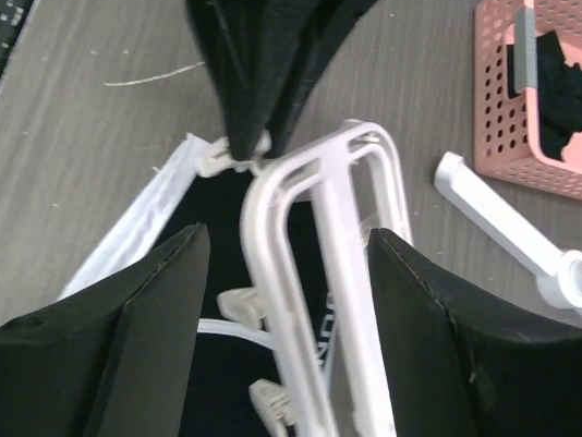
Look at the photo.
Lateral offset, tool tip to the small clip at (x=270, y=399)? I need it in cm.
Left 1.4 cm
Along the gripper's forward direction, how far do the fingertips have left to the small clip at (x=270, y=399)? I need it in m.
0.013 m
